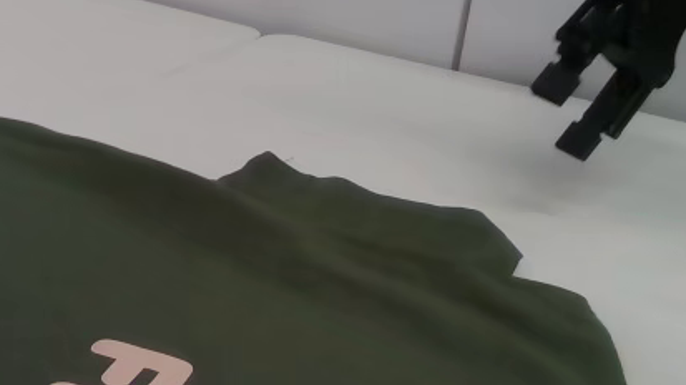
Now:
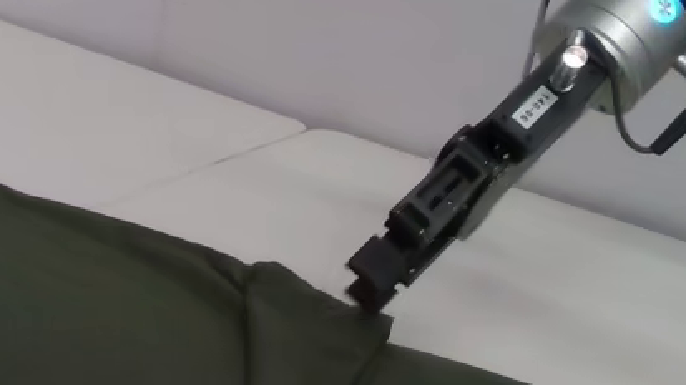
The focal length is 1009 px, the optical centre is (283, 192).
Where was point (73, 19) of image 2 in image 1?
out of view
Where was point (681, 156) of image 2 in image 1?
hidden
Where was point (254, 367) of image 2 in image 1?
[212, 261]
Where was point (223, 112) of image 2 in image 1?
[175, 24]
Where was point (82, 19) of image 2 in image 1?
out of view
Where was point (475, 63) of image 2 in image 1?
out of view
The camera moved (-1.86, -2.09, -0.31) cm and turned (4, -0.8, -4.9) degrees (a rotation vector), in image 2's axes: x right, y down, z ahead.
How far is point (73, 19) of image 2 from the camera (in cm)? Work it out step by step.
In image 1: out of view, so can't triangulate
Estimated depth: about 106.5 cm
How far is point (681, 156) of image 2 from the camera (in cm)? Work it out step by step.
In image 1: hidden, so can't triangulate
Estimated depth: about 83.0 cm
